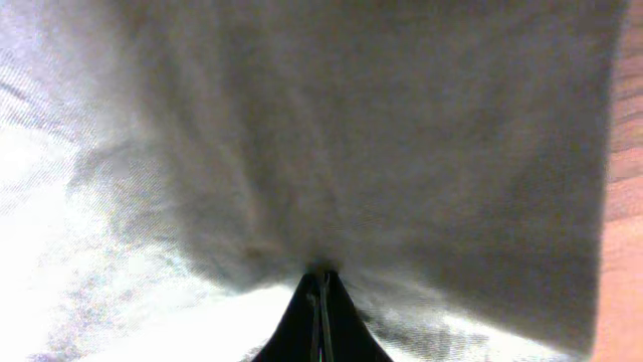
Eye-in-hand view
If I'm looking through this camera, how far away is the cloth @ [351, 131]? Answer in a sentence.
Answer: It's roughly 7.3 centimetres from the lens.
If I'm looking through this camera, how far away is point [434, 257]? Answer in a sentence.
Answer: It's roughly 8.7 centimetres from the lens.
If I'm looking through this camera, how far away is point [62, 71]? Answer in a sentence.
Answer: It's roughly 6.9 centimetres from the lens.
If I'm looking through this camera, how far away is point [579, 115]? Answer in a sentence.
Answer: It's roughly 6.9 centimetres from the lens.
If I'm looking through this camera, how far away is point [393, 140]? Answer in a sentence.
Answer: It's roughly 7.4 centimetres from the lens.
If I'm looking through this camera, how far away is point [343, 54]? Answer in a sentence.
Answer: It's roughly 6.6 centimetres from the lens.
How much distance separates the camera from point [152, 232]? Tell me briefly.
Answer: Roughly 8.8 centimetres.
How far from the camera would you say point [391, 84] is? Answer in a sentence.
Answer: The depth is 6.8 centimetres.
